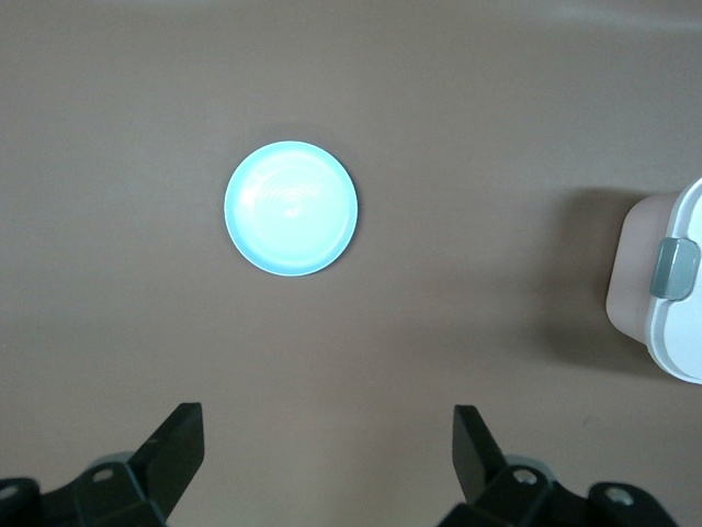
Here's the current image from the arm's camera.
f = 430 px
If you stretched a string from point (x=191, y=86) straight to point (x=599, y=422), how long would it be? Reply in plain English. roughly 0.765 meters
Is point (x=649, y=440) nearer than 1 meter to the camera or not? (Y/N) Y
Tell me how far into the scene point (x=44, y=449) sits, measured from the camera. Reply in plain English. Approximately 0.655 meters.
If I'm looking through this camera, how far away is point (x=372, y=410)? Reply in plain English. Roughly 0.633 meters from the viewpoint.
